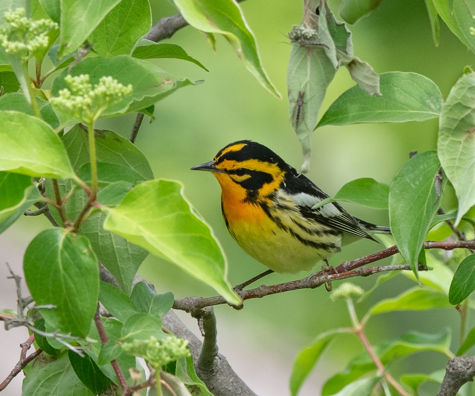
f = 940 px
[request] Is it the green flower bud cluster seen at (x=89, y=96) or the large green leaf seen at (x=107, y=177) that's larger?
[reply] The large green leaf, at its longest.
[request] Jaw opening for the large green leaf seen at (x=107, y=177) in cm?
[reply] roughly 5.7 cm
